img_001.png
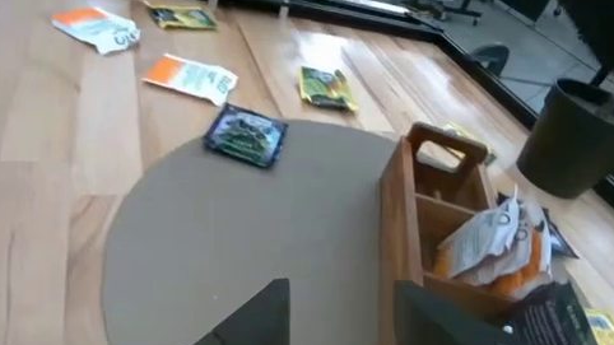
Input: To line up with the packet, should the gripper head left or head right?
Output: Left
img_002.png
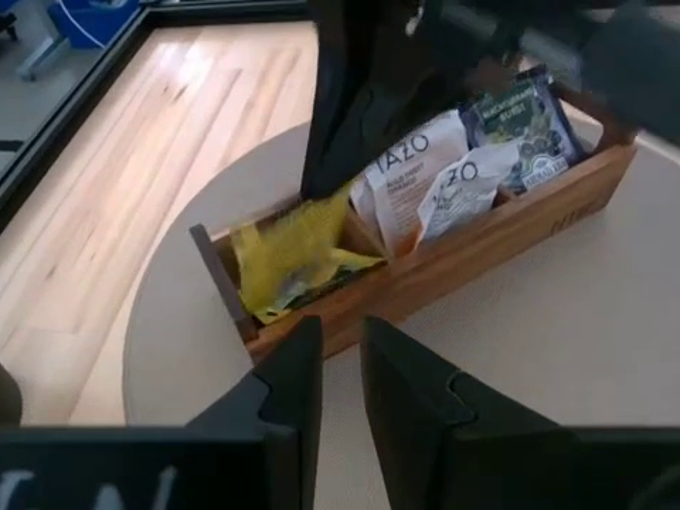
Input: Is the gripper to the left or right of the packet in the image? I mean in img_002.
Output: Left
